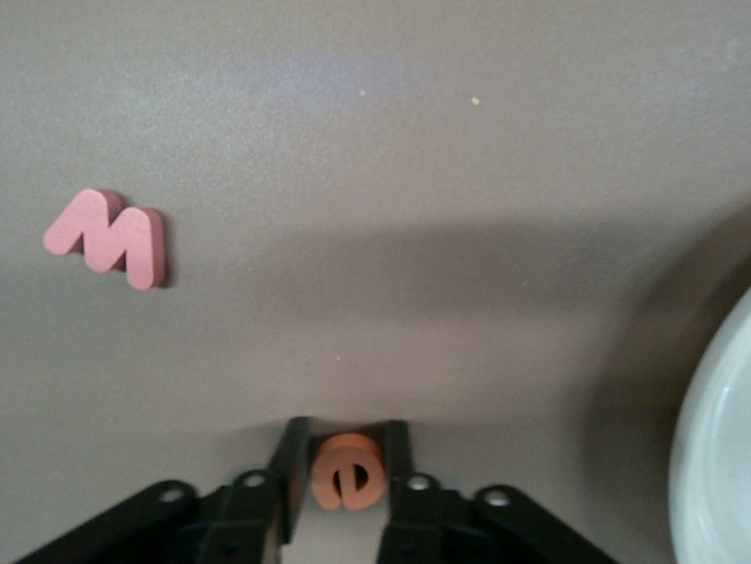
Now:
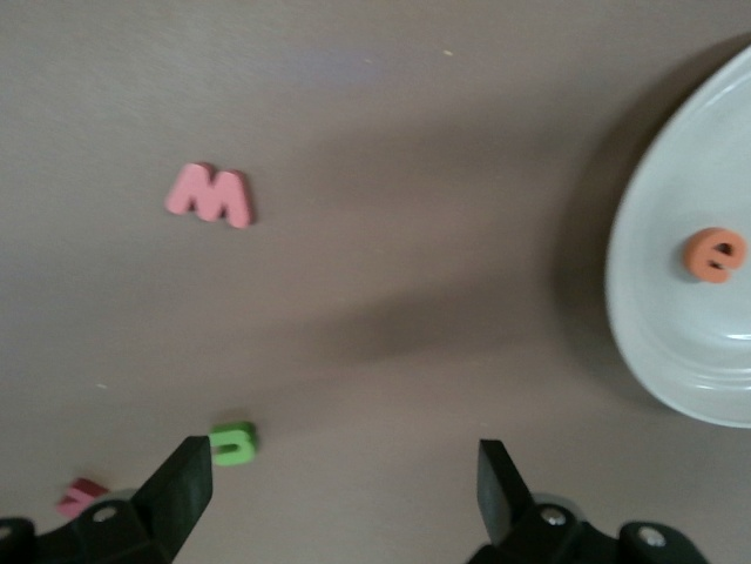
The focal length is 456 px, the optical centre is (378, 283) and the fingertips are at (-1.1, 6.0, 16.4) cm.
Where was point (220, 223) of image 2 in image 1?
[115, 276]
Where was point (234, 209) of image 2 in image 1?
[136, 262]
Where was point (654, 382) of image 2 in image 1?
out of view
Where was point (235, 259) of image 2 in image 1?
[128, 330]
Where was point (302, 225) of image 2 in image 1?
[231, 300]
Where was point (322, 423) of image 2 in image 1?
out of view
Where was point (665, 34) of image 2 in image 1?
out of view
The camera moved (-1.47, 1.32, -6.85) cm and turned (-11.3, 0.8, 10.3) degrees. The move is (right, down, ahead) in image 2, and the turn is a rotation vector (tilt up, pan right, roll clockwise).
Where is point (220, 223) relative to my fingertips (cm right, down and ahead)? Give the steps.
Match in image 1: (115, 276)
Lens distortion: small
With the camera's turn undone = (115, 276) rotated by (11.3, -0.8, -10.3) degrees = (98, 234)
Shift in x = 98 - 220 = -122 px
Pixels from centre = 98 - 378 = -280 px
Depth = (focal length * move right - pixels from centre * move ahead) / shift = (456 * (-1.47) - (-280) * (-6.85)) / (-122) = (-670.32 - 1918) / (-122) = -2588.32 / (-122) = 21.2 cm
Right of the camera = (x - centre x) * depth / focal length = (220 - 378) * 21.2 / 456 = -7.3 cm
Down from the camera = (y - centre y) * depth / focal length = (223 - 283) * 21.2 / 456 = -2.8 cm
From the fingertips = (right, down, depth) - fingertips = (-7.3, -2.8, 21.2) - (-1.1, 6.0, 16.4) = (-6.2, -8.8, 4.8) cm
Would closing now pinch that exact spot? no
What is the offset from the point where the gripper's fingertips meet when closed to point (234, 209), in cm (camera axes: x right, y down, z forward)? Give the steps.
Match in image 1: (136, 262)
Lens distortion: small
With the camera's turn undone = (136, 262) rotated by (11.3, -0.8, -10.3) degrees = (115, 216)
Shift in x = 115 - 234 = -119 px
Pixels from centre = 115 - 378 = -263 px
Depth = (focal length * move right - pixels from centre * move ahead) / shift = (456 * (-1.47) - (-263) * (-6.85)) / (-119) = (-670.32 - 1801.55) / (-119) = -2471.87 / (-119) = 20.8 cm
Right of the camera = (x - centre x) * depth / focal length = (234 - 378) * 20.8 / 456 = -6.6 cm
Down from the camera = (y - centre y) * depth / focal length = (209 - 283) * 20.8 / 456 = -3.4 cm
From the fingertips = (right, down, depth) - fingertips = (-6.6, -3.4, 20.8) - (-1.1, 6.0, 16.4) = (-5.5, -9.4, 4.4) cm
Would closing now pinch that exact spot? no
